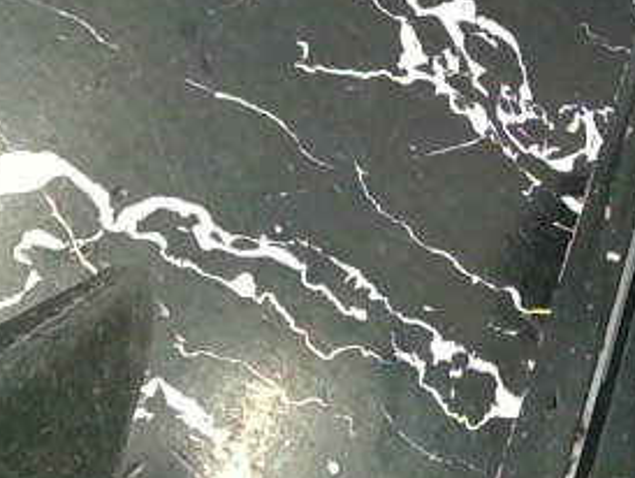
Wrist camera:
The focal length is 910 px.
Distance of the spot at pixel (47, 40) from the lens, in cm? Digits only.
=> 27.8
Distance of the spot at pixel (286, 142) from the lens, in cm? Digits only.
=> 29.9
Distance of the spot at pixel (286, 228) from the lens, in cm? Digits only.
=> 29.0
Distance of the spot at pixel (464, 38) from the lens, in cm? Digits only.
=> 34.2
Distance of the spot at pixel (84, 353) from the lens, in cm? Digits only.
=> 12.5
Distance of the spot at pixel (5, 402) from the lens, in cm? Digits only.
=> 10.3
